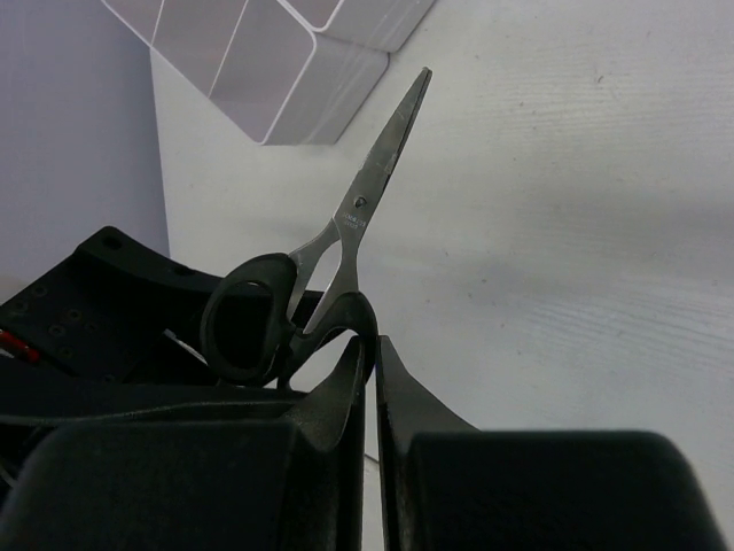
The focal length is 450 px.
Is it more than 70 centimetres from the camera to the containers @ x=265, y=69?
Nope.
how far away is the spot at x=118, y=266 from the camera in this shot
Roughly 18.1 centimetres from the viewpoint.
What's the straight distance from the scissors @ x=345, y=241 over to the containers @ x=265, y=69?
They're about 24.9 centimetres apart.
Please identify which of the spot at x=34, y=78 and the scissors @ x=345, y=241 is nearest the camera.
Closer: the scissors @ x=345, y=241
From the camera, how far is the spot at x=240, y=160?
I'd estimate 47.1 centimetres.
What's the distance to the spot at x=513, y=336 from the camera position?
Depth: 29.6 centimetres.
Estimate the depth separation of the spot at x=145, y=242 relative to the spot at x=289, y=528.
61.3 centimetres, approximately.
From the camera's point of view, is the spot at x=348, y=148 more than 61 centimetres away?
Nope.
